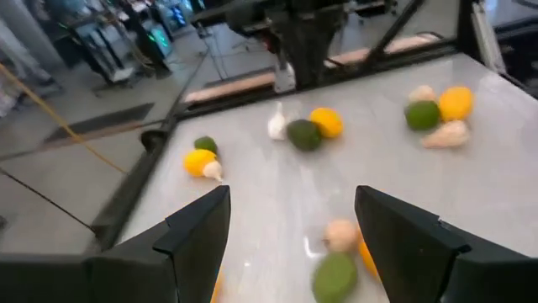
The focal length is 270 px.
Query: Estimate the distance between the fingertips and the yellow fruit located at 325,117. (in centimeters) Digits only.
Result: 40.6
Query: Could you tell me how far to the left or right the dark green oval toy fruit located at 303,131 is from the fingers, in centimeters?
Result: 4.6 right
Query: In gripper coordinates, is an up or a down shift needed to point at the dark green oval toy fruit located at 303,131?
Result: down
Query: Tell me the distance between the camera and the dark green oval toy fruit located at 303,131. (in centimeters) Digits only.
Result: 48.1
